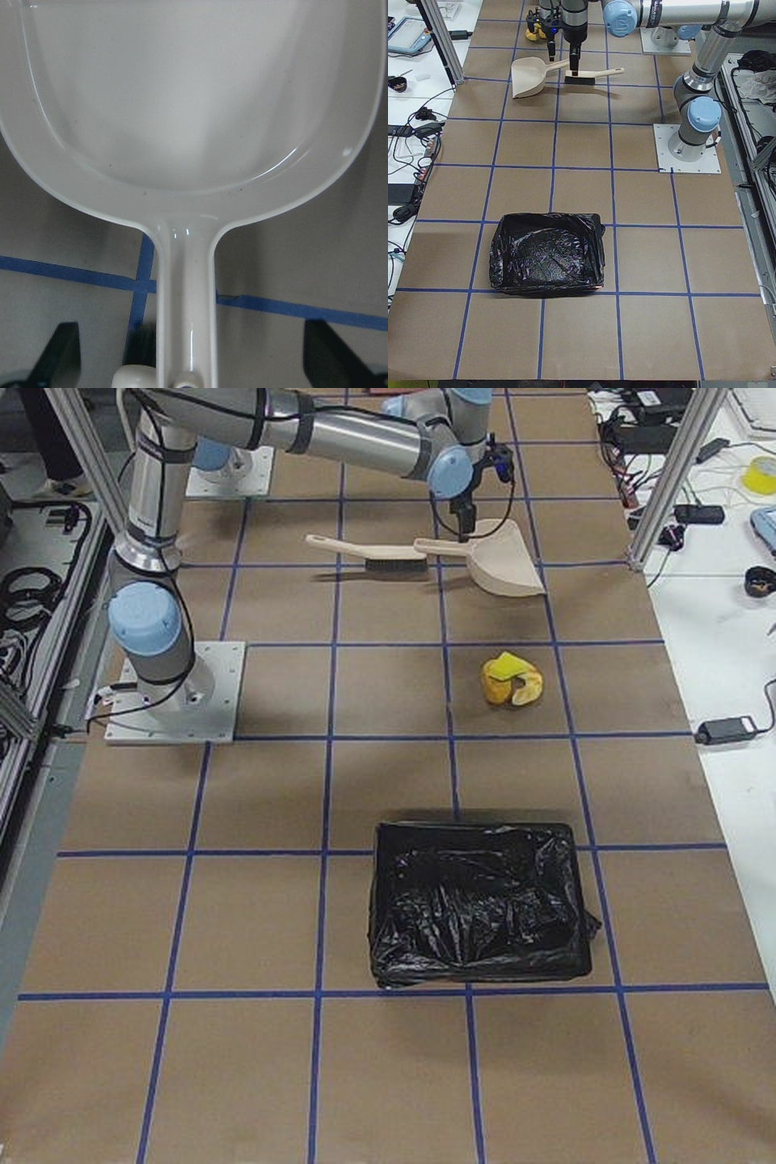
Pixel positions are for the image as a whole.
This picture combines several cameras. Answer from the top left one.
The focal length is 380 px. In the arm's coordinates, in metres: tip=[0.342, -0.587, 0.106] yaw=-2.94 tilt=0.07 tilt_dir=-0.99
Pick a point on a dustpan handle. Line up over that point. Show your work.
Dustpan handle: pixel (186, 323)
Where the gripper would land: (187, 305)
Offset right in the image ≈ -0.001 m
Offset up in the image ≈ -0.009 m
Image right, in the arm's axes = (cos(yaw), sin(yaw)) = (cos(-2.94), sin(-2.94)) = (-0.980, -0.200)
Image up, in the arm's axes = (-sin(yaw), cos(yaw)) = (0.200, -0.980)
Move = offset right × image right + offset up × image up = -0.001 × (-0.980, -0.200) + (-0.009) × (0.200, -0.980) = (-0.001, 0.009) m
Target = tip + move = (0.342, -0.587) + (-0.001, 0.009) = (0.341, -0.578) m
Distance to move = √((-0.001)² + 0.009²) = 0.009 m
Lined up before moving (within 0.02 m)? 0.009 < 0.02, so yes
